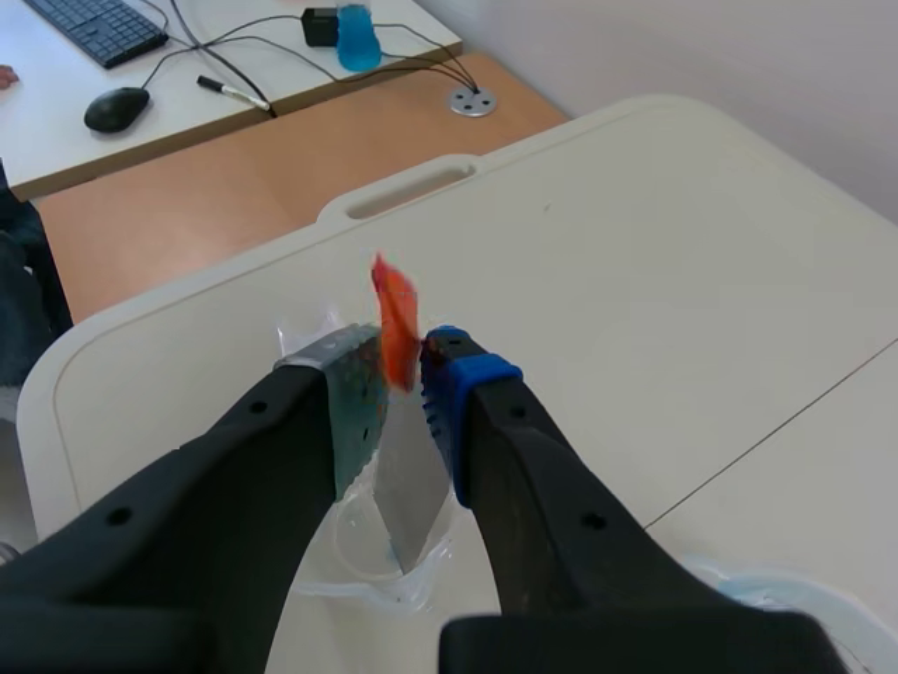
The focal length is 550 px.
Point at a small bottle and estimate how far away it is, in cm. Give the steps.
Position in the image: (357, 41)
Edge pixels: (338, 35), (375, 35)
Size in pixels = 375 − 338 = 37 px
Physical size ≈ 5.5 cm
Distance from the camera = focal length × physical size / size in pixels = 550 × 5.5 / 37 = 81.8 cm
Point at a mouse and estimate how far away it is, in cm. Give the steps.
Position in the image: (114, 111)
Edge pixels: (84, 121), (149, 99)
Size in pixels = √((149 − 84)² + (121 − 99)²) = 69 px
Physical size ≈ 9.0 cm
Distance from the camera = focal length × physical size / size in pixels = 550 × 9.0 / 69 = 71.7 cm
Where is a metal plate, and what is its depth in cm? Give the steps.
Position in the image: (469, 104)
Edge pixels: (448, 100), (495, 104)
Size in pixels = √((495 − 448)² + (104 − 100)²) = 47 px
Physical size ≈ 7.1 cm
Distance from the camera = focal length × physical size / size in pixels = 550 × 7.1 / 47 = 83.1 cm
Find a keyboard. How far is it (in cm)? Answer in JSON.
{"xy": [110, 31], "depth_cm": 86.7}
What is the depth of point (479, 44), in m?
0.90
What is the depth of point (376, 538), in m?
0.26
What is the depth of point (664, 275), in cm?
34.8
